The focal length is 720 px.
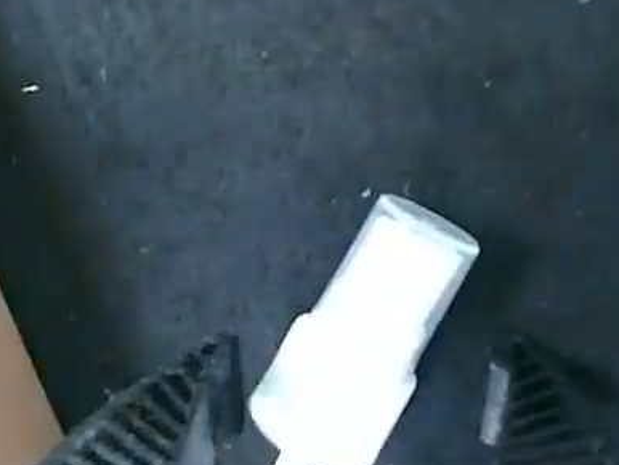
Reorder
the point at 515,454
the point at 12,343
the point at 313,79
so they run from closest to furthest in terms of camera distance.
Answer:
the point at 515,454
the point at 313,79
the point at 12,343

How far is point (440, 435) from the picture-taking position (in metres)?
0.133

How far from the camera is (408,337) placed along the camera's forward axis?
121 mm

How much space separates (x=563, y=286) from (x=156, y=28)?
0.088 m

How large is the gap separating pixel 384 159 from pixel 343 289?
0.080ft

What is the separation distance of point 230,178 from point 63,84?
4.1 cm

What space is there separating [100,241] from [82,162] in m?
0.017

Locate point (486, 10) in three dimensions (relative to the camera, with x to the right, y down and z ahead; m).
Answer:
(0.028, -0.036, 0.118)

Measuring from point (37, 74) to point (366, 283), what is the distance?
0.083 meters

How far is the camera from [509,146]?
0.121 metres

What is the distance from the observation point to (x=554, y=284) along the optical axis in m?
0.122

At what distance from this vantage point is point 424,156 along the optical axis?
126 mm

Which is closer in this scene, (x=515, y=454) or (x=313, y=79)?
(x=515, y=454)

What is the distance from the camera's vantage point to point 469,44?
4.72 inches

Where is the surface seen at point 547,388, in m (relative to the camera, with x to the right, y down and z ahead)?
(0.036, 0.023, 0.107)

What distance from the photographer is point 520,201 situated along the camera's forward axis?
12.2 cm

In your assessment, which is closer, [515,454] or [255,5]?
[515,454]

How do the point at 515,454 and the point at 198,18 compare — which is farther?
the point at 198,18

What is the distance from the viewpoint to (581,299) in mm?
121

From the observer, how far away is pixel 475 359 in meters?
0.129

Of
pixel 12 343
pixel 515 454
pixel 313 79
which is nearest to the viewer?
pixel 515 454

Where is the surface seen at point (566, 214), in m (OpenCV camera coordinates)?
(0.043, -0.003, 0.120)

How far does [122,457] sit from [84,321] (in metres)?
0.069
